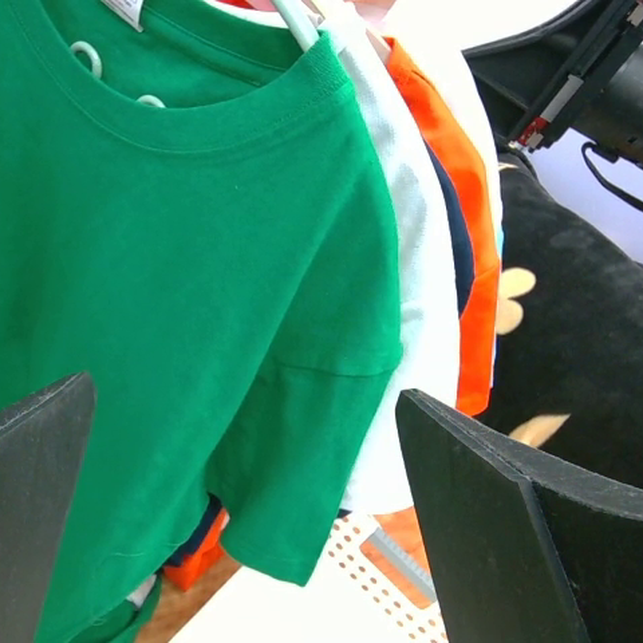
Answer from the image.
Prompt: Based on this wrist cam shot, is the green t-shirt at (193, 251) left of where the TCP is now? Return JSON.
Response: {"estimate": true}

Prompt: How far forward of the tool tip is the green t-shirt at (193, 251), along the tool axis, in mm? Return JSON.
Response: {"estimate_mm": 113}

